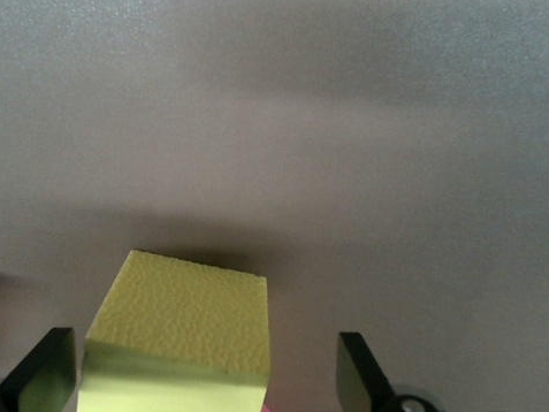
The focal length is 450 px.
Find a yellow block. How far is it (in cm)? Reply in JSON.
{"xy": [176, 365], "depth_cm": 13.8}
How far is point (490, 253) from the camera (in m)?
0.18
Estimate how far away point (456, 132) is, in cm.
16.8
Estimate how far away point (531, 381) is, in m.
0.21
